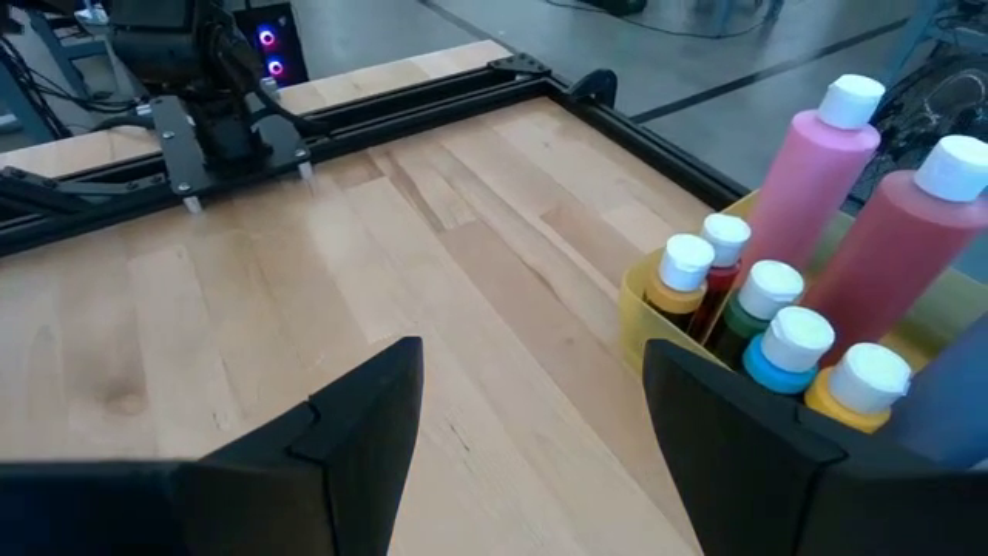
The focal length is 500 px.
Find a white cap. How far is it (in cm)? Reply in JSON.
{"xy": [951, 175], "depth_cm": 24.3}
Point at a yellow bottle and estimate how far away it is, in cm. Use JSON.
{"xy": [856, 388], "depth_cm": 23.1}
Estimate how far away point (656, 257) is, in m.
0.33
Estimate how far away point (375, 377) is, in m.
0.08
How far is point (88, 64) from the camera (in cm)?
247.2
